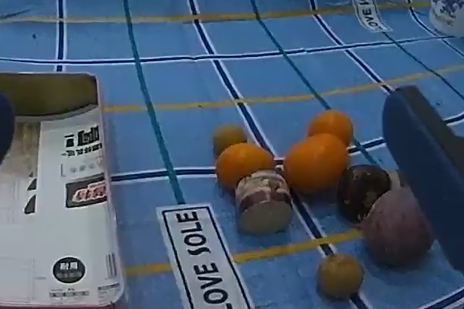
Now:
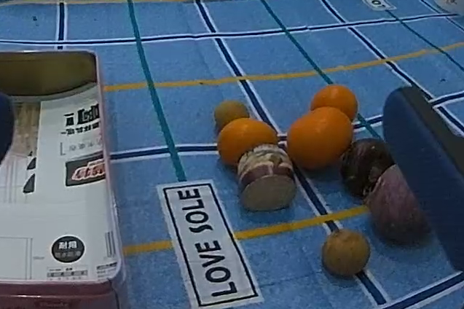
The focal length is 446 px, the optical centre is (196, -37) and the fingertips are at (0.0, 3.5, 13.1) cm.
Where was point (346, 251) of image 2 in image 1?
[340, 274]
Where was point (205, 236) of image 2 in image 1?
[203, 258]
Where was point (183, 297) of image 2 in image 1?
out of view
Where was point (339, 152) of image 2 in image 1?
[335, 177]
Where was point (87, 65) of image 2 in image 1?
[87, 87]
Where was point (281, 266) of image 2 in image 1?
[278, 288]
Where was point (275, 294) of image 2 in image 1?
out of view
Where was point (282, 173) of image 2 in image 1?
[280, 198]
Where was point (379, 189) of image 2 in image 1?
[373, 215]
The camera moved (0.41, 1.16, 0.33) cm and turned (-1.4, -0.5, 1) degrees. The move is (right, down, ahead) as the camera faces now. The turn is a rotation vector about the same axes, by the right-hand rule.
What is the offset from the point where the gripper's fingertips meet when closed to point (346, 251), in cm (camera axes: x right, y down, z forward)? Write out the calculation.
In image 1: (340, 274)
Lens distortion: too large to triangulate
Depth by eye ≈ 19.2 cm
Right of the camera ≈ 8.0 cm
Down from the camera ≈ 15.4 cm
Offset = (right, down, depth) − fingertips = (8.0, 15.4, 19.2) − (0.0, 3.5, 13.1) = (8.0, 11.9, 6.1) cm
Between the fingers? no
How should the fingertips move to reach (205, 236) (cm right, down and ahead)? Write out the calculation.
In image 1: (203, 258)
Lens distortion: too large to triangulate
Depth by eye ≈ 22.3 cm
Right of the camera ≈ 0.5 cm
Down from the camera ≈ 15.7 cm
Offset = (right, down, depth) − fingertips = (0.5, 15.7, 22.3) − (0.0, 3.5, 13.1) = (0.5, 12.2, 9.2) cm
Between the fingers? no
